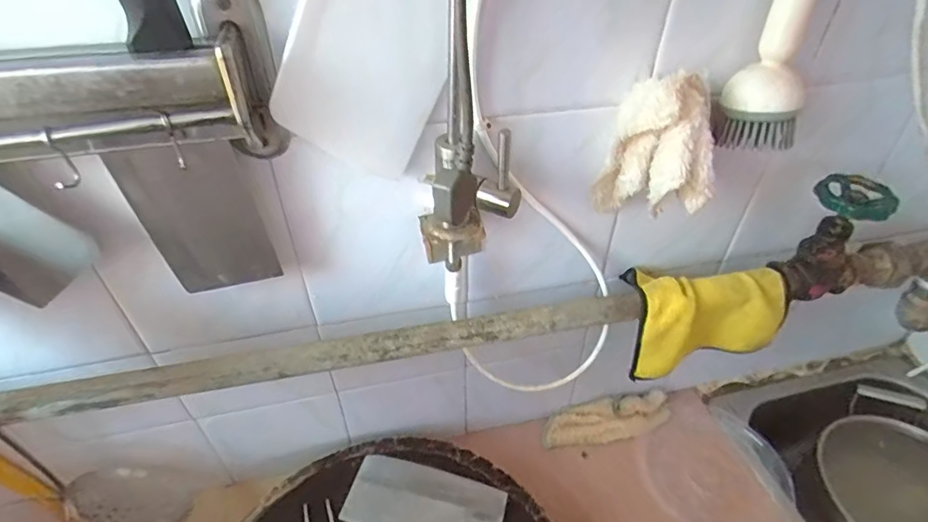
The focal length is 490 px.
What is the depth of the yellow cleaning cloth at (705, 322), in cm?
51.0
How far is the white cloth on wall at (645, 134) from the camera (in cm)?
38.8
